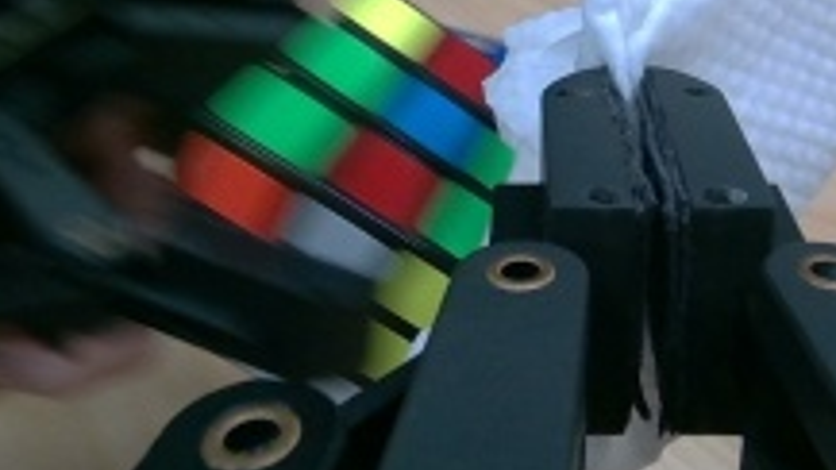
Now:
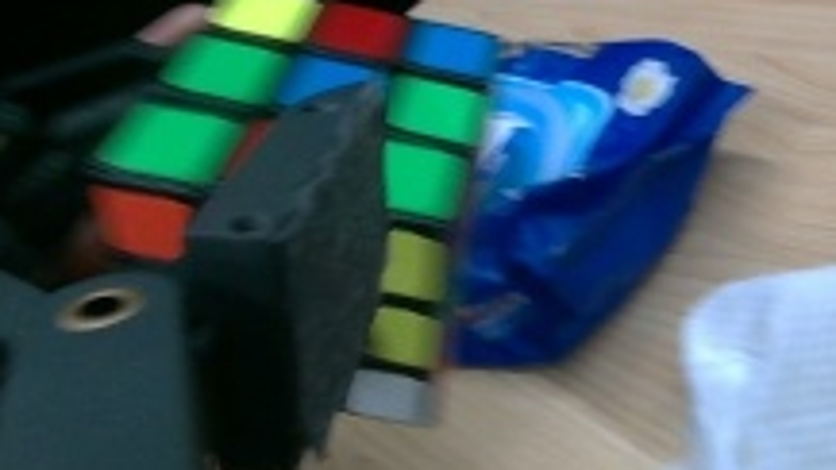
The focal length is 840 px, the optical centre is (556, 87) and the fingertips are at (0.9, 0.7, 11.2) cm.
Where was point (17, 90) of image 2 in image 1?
out of view
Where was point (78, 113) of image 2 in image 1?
[149, 12]
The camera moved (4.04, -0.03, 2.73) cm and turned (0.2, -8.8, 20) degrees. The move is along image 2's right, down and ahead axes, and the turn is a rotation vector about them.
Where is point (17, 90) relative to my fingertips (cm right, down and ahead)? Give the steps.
Same point in image 1: out of view, so can't triangulate
Estimated depth ≈ 19.9 cm
Right of the camera = (x - centre x) × depth / focal length = (17 - 556) × 19.9 / 840 = -12.8 cm
Down from the camera = (y - centre y) × depth / focal length = (90 - 87) × 19.9 / 840 = 0.1 cm
From the fingertips = (right, down, depth) - fingertips = (-12.8, 0.1, 19.9) - (0.9, 0.7, 11.2) = (-13.7, -0.6, 8.7) cm
Between the fingers? no
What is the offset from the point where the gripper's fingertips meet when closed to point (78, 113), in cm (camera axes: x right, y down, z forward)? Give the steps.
Same point in image 1: (149, 12)
Lens distortion: small
Without the rotation = (149, 12) rotated by (-0.2, 8.8, -20) degrees = (296, 133)
Shift in x = 296 - 78 = 218 px
Pixels from centre = 296 - 556 = -260 px
Depth = (focal length × move right - pixels from centre × move ahead) / shift = (840 × 4.04 - (-260) × 2.73) / 218 = (3393.6 - (-709.8)) / 218 = 4103.4 / 218 = 18.8 cm
Right of the camera = (x - centre x) × depth / focal length = (78 - 556) × 18.8 / 840 = -10.7 cm
Down from the camera = (y - centre y) × depth / focal length = (113 - 87) × 18.8 / 840 = 0.6 cm
From the fingertips = (right, down, depth) - fingertips = (-10.7, 0.6, 18.8) - (0.9, 0.7, 11.2) = (-11.6, -0.1, 7.6) cm
Between the fingers? no
